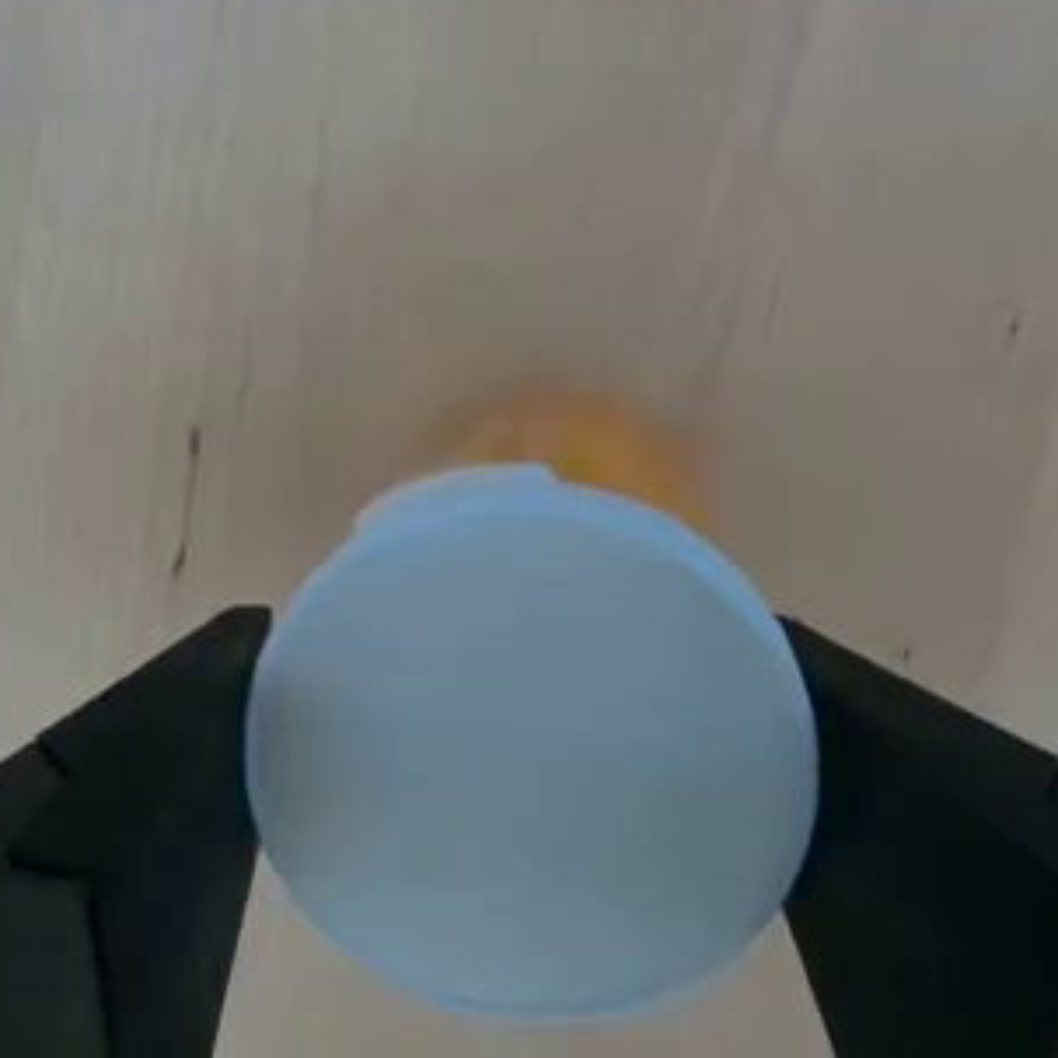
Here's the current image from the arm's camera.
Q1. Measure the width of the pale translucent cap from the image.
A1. 1.8 in

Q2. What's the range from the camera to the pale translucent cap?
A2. 3.4 in

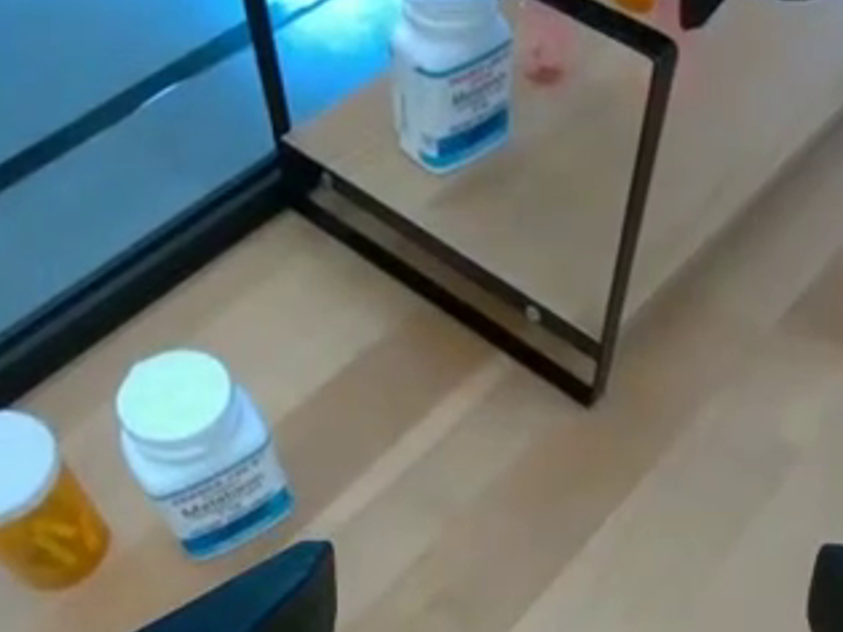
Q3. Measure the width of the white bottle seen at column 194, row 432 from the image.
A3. 1.9 in

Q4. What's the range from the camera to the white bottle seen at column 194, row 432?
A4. 11.5 in

